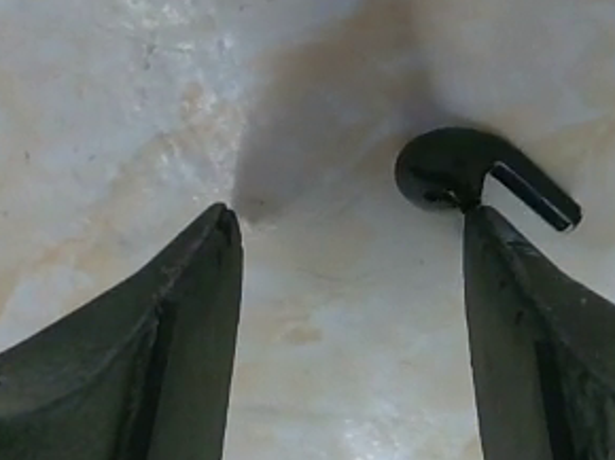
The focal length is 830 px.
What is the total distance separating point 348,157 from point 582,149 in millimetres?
40

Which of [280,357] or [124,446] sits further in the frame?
[280,357]

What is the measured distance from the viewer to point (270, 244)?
16.1 centimetres

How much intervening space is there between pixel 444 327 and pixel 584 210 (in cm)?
3.7

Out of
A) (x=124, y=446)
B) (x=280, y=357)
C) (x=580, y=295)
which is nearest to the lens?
(x=124, y=446)

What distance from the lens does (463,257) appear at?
0.482ft

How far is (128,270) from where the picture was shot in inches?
6.68

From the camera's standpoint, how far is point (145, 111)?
14.9 centimetres

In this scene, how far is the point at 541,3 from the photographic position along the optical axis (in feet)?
0.415

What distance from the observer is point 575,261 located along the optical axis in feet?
0.497

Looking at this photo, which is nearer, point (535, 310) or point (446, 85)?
point (535, 310)

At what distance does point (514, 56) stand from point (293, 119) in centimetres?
4.0

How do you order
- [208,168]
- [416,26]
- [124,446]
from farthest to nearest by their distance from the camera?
1. [208,168]
2. [416,26]
3. [124,446]

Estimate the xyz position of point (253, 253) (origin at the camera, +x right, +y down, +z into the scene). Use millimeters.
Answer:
(-10, 4, 162)

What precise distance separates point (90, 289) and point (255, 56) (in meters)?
0.064

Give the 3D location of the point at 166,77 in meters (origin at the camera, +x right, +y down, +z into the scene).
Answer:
(-0.025, -0.027, 0.145)

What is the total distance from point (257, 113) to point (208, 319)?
0.041m

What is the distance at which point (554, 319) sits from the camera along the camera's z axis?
3.68 inches

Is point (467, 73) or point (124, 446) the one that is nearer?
point (124, 446)

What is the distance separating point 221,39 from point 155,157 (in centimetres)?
2.8

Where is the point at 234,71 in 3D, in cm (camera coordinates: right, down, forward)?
(-1.3, -2.8, 14.2)

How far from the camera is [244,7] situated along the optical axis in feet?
0.444

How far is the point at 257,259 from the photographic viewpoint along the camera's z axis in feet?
0.535
